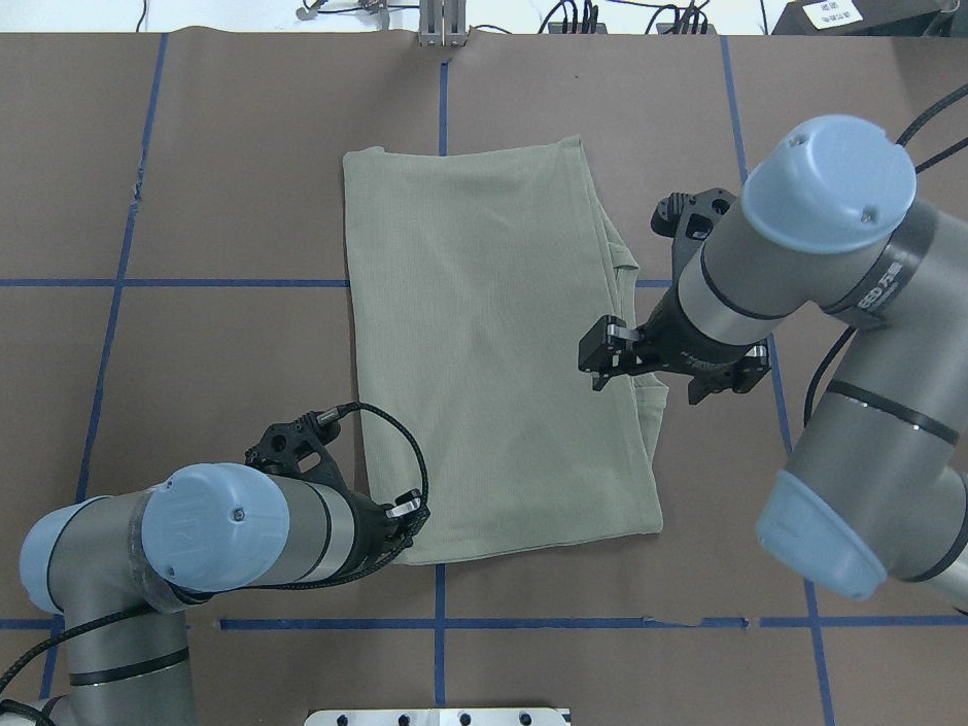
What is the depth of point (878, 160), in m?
0.382
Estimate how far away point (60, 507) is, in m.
0.794
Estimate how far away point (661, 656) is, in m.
0.750
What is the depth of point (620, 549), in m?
0.788
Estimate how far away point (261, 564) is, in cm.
44.4
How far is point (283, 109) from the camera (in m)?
0.987
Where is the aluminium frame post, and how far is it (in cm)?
(442, 23), 99.1 cm
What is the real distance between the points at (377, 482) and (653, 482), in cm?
30.8
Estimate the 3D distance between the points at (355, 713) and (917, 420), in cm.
57.3
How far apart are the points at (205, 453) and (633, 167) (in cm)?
65.7
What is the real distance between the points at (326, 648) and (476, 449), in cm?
26.2
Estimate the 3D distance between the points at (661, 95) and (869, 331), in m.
0.691
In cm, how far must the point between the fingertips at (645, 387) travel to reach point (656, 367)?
8.9
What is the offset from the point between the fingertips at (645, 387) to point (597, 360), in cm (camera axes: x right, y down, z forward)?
-5.8, -2.4, -6.9
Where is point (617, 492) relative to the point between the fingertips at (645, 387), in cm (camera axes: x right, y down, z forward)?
-0.2, 11.8, 11.3
